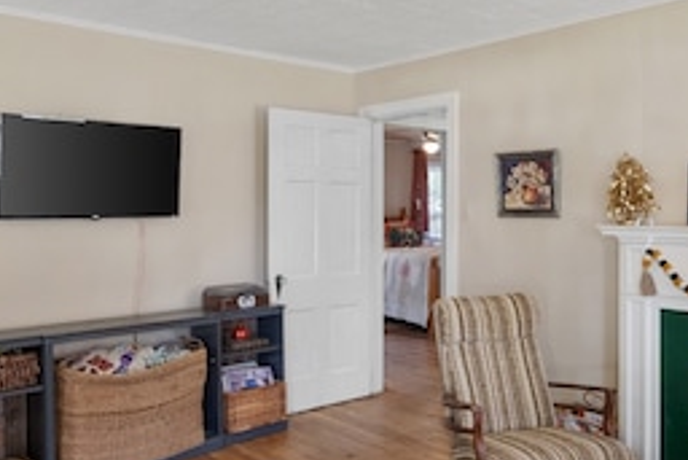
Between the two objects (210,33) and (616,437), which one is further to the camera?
(210,33)

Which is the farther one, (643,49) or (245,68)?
(245,68)

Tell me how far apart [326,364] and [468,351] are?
181 cm

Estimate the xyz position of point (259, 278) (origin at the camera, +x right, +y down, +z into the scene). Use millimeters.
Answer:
(-551, 335, 4966)

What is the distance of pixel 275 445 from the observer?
168 inches

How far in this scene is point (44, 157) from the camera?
4.03 metres

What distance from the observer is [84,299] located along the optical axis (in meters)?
4.25

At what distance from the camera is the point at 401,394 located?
5258 mm

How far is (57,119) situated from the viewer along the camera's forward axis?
4047 millimetres

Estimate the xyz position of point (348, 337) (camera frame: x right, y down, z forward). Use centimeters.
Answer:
(6, 78, 509)

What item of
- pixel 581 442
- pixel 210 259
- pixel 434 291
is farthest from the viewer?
pixel 434 291

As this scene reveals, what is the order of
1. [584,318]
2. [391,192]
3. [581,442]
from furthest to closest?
[391,192], [584,318], [581,442]

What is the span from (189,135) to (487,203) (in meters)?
1.95

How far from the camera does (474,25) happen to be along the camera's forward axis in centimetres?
393

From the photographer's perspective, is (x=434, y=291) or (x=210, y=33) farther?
(x=434, y=291)

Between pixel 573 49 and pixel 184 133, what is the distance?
2.45 metres

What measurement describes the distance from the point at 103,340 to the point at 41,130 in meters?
1.22

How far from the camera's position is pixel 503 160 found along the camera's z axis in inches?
164

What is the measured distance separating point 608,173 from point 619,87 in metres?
0.46

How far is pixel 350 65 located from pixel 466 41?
3.72 feet

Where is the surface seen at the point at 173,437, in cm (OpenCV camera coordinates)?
(-91, 114, 400)

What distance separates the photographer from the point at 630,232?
3267 mm

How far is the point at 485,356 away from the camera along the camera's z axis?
3.38 m
